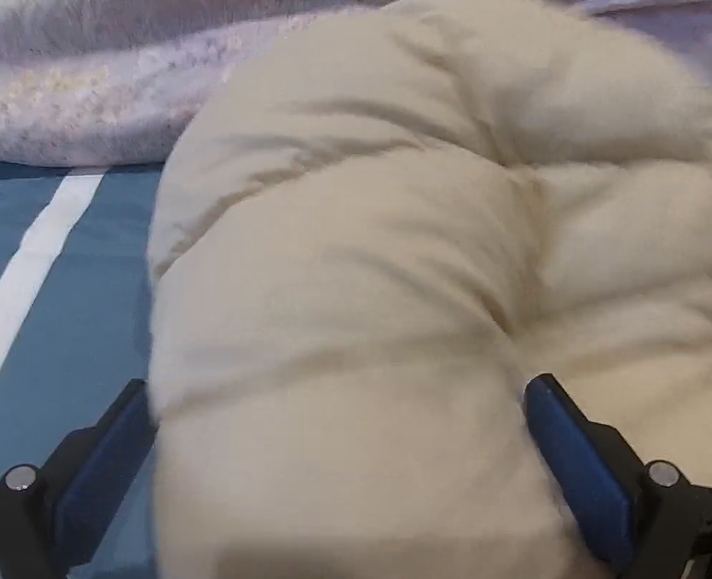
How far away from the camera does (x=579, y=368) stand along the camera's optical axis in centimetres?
12.1

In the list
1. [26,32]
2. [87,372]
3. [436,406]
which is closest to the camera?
[436,406]

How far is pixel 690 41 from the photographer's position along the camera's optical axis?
0.682 ft

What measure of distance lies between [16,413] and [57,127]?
163 millimetres

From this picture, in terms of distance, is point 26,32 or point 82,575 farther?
point 26,32

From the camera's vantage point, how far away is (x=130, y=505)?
0.406 feet

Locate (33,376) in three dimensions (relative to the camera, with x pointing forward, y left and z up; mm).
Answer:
(144, 132, -38)

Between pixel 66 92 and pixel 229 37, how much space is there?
0.339 ft

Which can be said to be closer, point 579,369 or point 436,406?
point 436,406

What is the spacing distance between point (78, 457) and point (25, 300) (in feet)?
0.456

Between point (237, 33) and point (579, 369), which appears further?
point (237, 33)

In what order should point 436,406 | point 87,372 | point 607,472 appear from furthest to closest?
point 87,372
point 436,406
point 607,472

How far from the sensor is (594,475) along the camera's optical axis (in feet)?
0.251

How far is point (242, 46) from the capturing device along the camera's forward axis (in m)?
0.207

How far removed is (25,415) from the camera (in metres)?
0.133

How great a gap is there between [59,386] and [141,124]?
0.475 feet

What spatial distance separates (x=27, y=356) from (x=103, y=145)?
0.129 m

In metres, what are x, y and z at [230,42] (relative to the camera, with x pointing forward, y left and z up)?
(0.207, 0.068, 0.134)

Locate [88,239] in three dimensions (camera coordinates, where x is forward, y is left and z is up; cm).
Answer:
(19.5, 13.6, 2.4)

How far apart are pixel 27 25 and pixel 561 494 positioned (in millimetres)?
329

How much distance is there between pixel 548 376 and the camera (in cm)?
10.6

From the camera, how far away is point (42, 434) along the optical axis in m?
0.131

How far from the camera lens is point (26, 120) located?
0.642 ft
